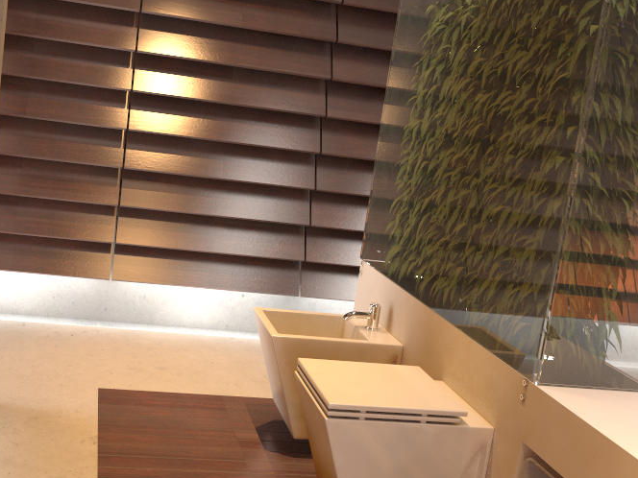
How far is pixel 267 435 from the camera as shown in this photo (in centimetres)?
310

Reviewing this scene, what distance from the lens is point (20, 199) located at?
4.11 meters

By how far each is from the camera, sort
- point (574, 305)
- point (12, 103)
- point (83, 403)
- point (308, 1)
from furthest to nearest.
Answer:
point (308, 1)
point (12, 103)
point (83, 403)
point (574, 305)

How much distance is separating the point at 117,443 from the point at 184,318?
1.73 meters

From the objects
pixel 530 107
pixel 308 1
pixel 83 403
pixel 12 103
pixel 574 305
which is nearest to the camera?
pixel 574 305

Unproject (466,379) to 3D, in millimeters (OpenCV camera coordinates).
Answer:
(420, 402, 2474)

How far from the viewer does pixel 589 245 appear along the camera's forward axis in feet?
6.80

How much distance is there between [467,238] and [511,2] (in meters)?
0.69

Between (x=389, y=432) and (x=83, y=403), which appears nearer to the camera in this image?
(x=389, y=432)

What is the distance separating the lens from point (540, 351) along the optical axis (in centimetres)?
210

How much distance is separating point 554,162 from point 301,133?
7.75 ft

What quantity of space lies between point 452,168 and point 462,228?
0.22 meters

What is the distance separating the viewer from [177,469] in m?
2.71

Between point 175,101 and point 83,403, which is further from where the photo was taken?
point 175,101

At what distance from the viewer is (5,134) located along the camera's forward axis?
4.00 m

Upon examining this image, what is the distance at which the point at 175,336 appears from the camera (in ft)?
13.5

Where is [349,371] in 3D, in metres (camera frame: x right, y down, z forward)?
(0.08, 0.38, 2.43)

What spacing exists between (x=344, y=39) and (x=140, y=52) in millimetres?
1018

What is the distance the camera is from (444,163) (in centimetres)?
276

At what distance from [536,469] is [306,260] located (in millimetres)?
2423

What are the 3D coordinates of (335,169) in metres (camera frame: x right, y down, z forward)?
(0.09, -0.36, 4.46)

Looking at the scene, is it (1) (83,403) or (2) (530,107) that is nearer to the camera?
(2) (530,107)

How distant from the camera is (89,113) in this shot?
13.3 feet
